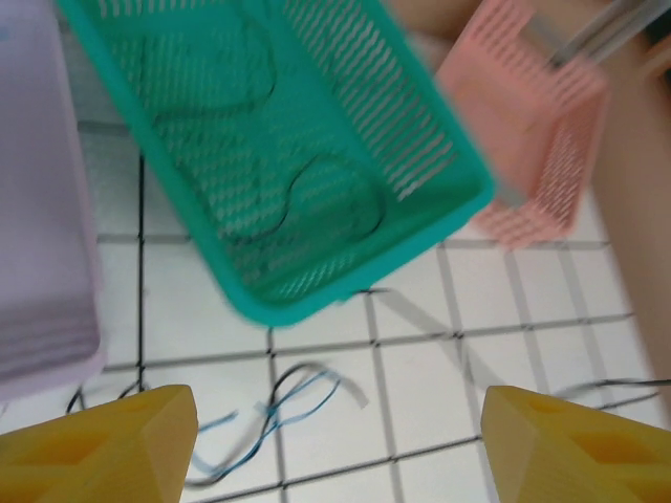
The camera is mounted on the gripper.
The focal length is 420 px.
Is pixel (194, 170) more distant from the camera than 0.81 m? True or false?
false
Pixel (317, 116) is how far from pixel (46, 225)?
Best guess: 26.8 cm.
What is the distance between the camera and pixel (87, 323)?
The camera is 29.6 cm from pixel (87, 323).
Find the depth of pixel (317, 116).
Pixel (317, 116) sits about 44.0 cm away.
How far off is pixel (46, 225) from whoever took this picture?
30.6 cm or so.
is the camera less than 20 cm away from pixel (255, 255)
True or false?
false
